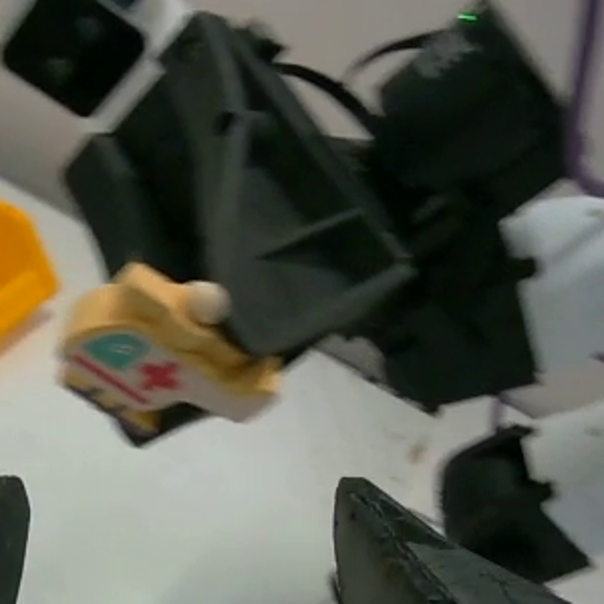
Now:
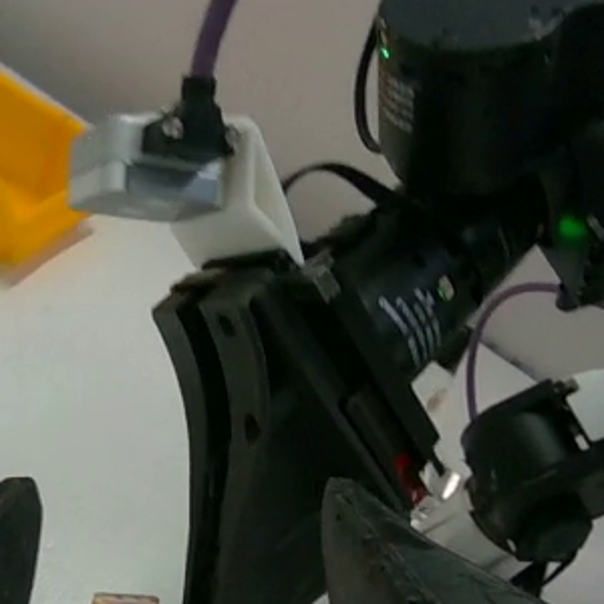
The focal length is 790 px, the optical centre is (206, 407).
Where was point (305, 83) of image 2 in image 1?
hidden
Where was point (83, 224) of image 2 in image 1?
[40, 308]
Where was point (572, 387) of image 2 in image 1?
[528, 431]
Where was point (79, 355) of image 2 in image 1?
[38, 446]
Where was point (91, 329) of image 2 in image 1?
[50, 417]
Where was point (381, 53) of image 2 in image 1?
moved
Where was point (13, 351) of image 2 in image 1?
out of view
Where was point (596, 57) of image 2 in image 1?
moved
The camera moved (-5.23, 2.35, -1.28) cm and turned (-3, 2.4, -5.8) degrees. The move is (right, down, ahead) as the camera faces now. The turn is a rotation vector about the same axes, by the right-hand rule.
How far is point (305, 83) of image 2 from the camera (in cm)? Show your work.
Match in image 1: hidden, so can't triangulate
Estimated depth ~ 73.4 cm
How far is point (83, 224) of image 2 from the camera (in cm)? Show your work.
Match in image 1: (40, 308)
Lens distortion: small
Corrected for the turn = (40, 308) rotated by (3, -2.4, 5.8) degrees = (17, 246)
Shift in x = 17 - 83 = -66 px
Pixels from centre = 17 - 206 = -189 px
Depth = (focal length * move right - pixels from centre * move ahead) / shift = (790 * (-5.23) - (-189) * (-1.28)) / (-66) = (-4131.7 - 241.92) / (-66) = -4373.62 / (-66) = 66.3 cm
